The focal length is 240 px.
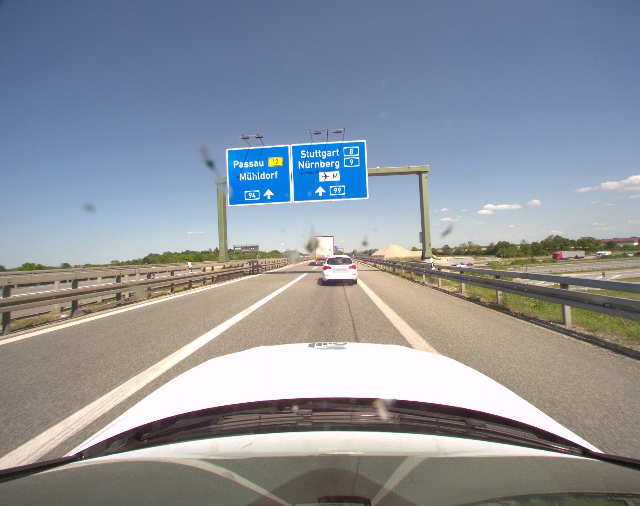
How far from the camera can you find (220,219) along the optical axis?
17284 millimetres

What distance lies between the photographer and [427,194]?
16657mm

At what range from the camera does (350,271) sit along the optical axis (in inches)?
422

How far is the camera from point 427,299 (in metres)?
7.54

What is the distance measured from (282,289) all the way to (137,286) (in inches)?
203

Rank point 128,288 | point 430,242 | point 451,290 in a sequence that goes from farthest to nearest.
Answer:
point 430,242
point 451,290
point 128,288

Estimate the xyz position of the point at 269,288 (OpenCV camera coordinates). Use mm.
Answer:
(-2542, 1672, 11118)

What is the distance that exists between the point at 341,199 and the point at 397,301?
10.7 meters

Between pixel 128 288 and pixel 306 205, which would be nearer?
pixel 128 288

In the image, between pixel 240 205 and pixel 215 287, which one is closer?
pixel 215 287

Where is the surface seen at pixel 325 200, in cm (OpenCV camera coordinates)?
(6, -354, 1675)

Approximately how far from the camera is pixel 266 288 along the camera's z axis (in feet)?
36.1

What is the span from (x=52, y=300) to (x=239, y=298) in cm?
452

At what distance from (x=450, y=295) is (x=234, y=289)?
8.79m

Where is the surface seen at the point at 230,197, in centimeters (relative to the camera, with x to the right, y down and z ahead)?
(-670, -379, 1704)

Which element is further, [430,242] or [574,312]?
[430,242]

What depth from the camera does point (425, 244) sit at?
16.7 metres

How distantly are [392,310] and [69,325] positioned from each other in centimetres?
767

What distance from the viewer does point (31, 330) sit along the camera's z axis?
5.14m

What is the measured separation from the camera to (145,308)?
23.6 ft

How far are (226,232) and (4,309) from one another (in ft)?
41.6

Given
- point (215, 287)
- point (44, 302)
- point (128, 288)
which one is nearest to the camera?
point (44, 302)

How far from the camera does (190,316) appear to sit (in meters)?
6.04
